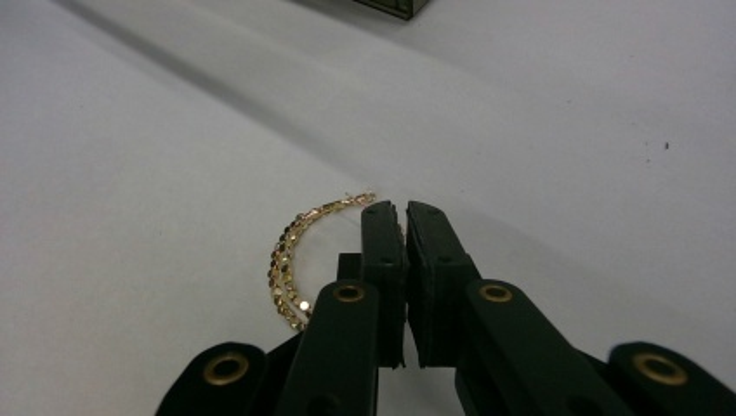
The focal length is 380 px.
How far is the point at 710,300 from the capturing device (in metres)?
0.11

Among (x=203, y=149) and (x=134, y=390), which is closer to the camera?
(x=134, y=390)

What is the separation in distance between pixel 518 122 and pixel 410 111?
4.1 centimetres

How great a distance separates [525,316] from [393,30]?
0.15 m

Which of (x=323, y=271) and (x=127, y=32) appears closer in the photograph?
(x=323, y=271)

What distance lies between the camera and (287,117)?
158mm

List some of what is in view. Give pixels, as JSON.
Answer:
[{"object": "thin gold chain", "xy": [290, 260]}]

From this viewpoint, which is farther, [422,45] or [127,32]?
[127,32]

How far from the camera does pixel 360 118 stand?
0.15 metres

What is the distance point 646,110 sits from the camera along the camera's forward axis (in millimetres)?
139

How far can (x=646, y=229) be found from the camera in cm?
11.8

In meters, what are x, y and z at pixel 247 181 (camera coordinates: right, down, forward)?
(-0.046, -0.011, 0.145)

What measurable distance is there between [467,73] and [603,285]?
0.315 ft

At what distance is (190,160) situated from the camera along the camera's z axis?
153 millimetres

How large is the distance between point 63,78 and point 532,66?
22.4 cm

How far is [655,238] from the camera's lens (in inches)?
4.60

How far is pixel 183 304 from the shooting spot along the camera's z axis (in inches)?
4.92

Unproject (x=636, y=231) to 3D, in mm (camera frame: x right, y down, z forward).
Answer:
(86, 7, 118)
